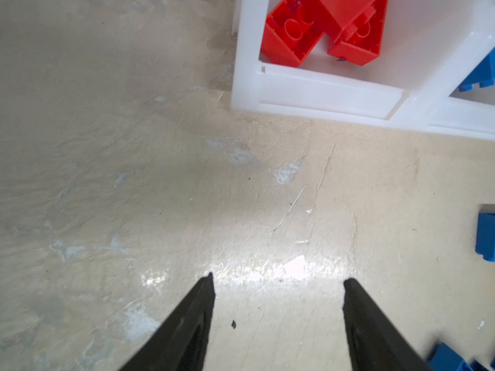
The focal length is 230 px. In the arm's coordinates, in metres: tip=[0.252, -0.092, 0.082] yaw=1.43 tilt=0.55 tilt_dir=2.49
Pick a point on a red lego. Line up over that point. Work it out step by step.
Red lego: at (359, 49)
Going straight down, the gripper lands at: (251, 240)
Error right in the picture ≈ 0.067 m
Error up in the picture ≈ 0.123 m
Picture right, in the arm's axes = (cos(yaw), sin(yaw)) = (cos(1.43), sin(1.43)) = (0.140, 0.990)
Picture up, in the arm's axes = (-sin(yaw), cos(yaw)) = (-0.990, 0.140)
Move = error right * picture right + error up * picture up = 0.067 * (0.140, 0.990) + 0.123 * (-0.990, 0.140) = (-0.112, 0.084) m
Target = tip + move = (0.252, -0.092) + (-0.112, 0.084) = (0.140, -0.008) m
Distance to move = sqrt((-0.112)^2 + 0.084^2) = 0.140 m
Lined up before moving (within 0.02 m)? 0.140 >= 0.02, so no
